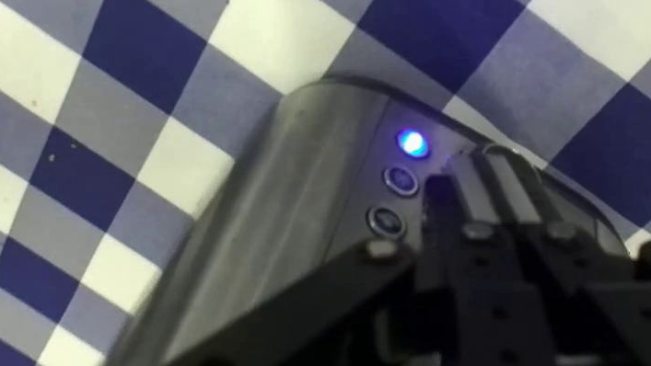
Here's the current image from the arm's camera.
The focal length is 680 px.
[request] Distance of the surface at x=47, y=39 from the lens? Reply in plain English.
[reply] 28.5 centimetres, roughly.
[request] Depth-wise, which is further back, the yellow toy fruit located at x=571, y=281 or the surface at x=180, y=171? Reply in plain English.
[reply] I'd need a view that shows the yellow toy fruit, and this one doesn't.
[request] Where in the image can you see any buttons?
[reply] x=401, y=180
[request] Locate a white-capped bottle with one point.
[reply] I can't tell, because I don't see any white-capped bottle.
